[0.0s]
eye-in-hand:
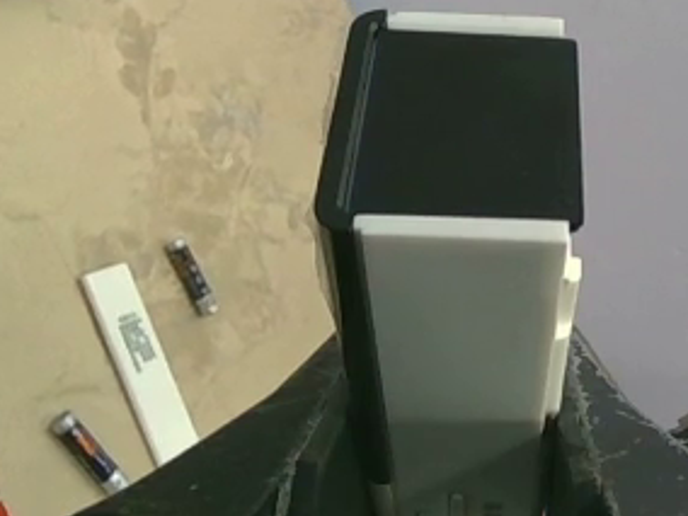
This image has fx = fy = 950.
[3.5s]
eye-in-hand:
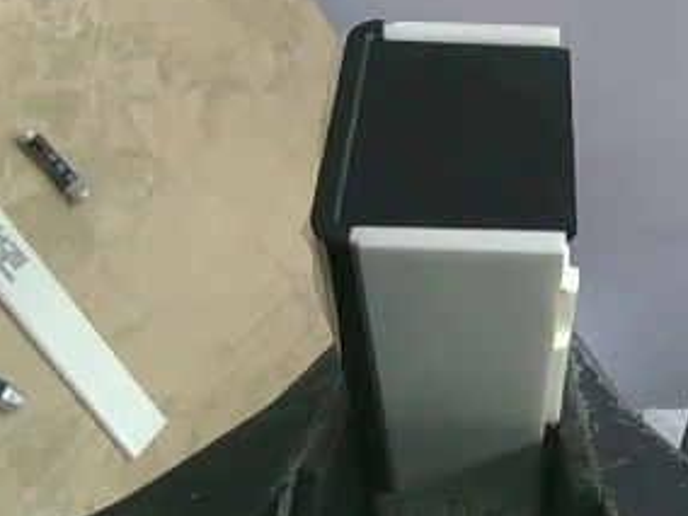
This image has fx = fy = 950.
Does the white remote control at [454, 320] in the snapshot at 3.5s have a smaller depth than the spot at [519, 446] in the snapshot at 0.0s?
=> yes
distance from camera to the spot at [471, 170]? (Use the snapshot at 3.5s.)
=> about 8.2 cm
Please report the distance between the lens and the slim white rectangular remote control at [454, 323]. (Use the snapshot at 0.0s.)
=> about 9.0 cm
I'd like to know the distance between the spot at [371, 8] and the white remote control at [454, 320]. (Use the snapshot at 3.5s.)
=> about 72.7 cm
